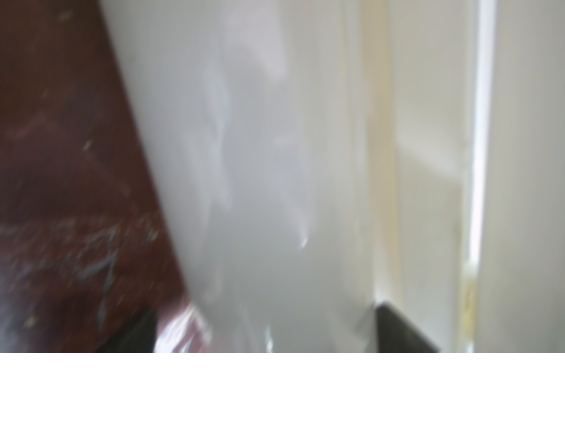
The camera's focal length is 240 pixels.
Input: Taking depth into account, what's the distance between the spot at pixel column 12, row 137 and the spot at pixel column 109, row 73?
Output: 3.3 centimetres
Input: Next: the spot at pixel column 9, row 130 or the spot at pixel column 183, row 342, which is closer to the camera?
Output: The spot at pixel column 9, row 130
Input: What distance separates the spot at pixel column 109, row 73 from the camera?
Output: 7.9 centimetres
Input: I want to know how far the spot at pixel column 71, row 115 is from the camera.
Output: 7.3 centimetres
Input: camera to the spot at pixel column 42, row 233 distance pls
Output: 7.1 centimetres
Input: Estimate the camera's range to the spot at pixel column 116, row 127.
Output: 8.1 centimetres
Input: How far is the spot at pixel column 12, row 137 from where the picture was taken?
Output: 6.5 centimetres
